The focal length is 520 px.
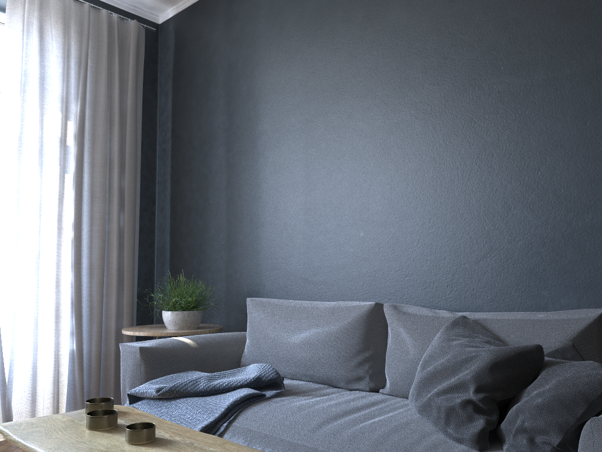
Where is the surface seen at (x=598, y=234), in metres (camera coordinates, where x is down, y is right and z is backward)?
(0.00, 1.12, -1.96)

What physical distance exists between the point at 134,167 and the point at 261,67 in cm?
118

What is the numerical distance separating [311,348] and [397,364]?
0.45m

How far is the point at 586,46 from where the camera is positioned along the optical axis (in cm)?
203

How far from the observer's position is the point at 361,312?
2279mm

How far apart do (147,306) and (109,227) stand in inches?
28.5

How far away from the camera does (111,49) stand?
3683mm

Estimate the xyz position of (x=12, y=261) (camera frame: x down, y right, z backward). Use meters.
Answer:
(0.16, -1.73, -3.12)

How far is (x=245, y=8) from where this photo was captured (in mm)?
3466

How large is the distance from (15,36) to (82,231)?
4.15 ft

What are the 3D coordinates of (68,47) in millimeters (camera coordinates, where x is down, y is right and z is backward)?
(-1225, -1525, -3418)

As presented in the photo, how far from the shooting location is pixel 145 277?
3962 millimetres

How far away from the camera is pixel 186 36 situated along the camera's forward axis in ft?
12.9

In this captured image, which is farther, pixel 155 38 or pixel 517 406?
pixel 155 38

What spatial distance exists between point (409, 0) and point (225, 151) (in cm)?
153

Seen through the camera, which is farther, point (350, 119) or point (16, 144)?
point (16, 144)

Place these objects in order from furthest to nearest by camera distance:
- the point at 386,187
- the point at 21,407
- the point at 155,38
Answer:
the point at 155,38
the point at 21,407
the point at 386,187

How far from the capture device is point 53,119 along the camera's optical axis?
333 centimetres

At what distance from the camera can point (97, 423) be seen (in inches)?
48.1

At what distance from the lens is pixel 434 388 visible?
1.67 meters

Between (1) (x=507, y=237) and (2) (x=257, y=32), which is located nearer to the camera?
(1) (x=507, y=237)

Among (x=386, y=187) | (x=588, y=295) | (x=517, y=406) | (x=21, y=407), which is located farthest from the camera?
(x=21, y=407)

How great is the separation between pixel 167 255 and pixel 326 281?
1.58 meters
